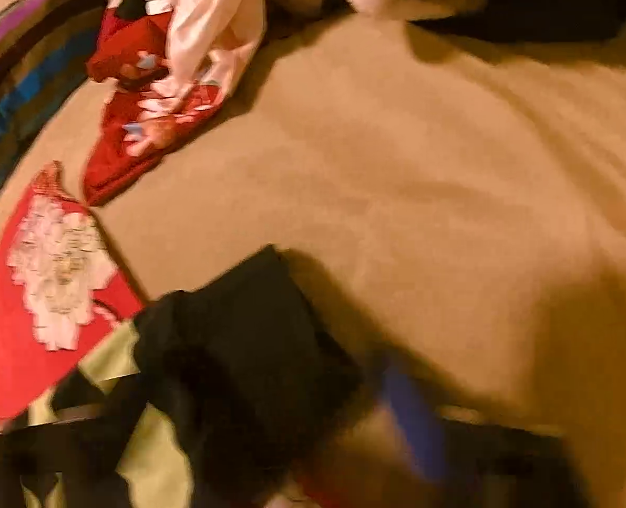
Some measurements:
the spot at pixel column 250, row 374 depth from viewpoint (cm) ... 10.7
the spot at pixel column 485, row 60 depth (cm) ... 14.1
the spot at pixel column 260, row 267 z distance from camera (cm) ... 12.3
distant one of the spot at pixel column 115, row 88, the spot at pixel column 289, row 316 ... spot at pixel column 115, row 88
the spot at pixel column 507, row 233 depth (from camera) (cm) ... 11.0
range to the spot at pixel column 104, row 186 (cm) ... 21.3
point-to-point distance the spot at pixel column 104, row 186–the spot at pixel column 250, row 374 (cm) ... 20.2
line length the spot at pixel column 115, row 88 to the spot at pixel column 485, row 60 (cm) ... 30.8
